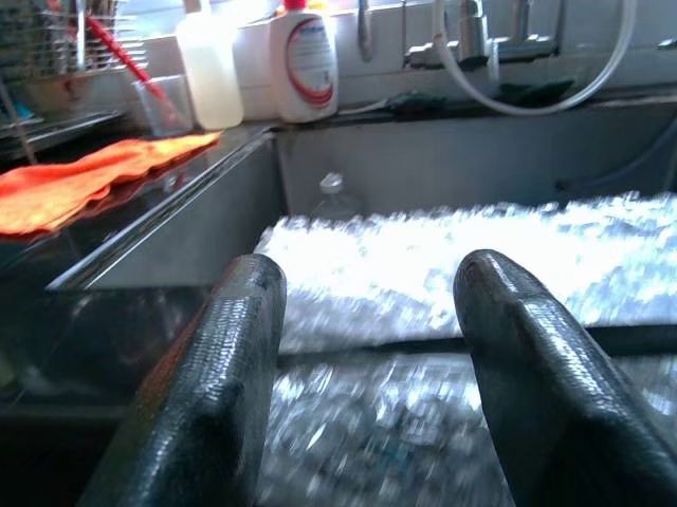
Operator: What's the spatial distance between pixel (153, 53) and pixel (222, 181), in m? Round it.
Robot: It's about 0.30 m.
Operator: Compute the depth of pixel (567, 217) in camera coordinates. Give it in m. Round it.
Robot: About 0.17 m from the camera.
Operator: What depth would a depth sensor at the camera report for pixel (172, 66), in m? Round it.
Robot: About 0.58 m.
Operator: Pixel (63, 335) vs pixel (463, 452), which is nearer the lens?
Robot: Pixel (463, 452) sits closer.
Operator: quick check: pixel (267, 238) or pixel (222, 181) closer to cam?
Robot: Pixel (267, 238), by the look of it.
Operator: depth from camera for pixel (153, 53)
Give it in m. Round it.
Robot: Estimated at 0.58 m.
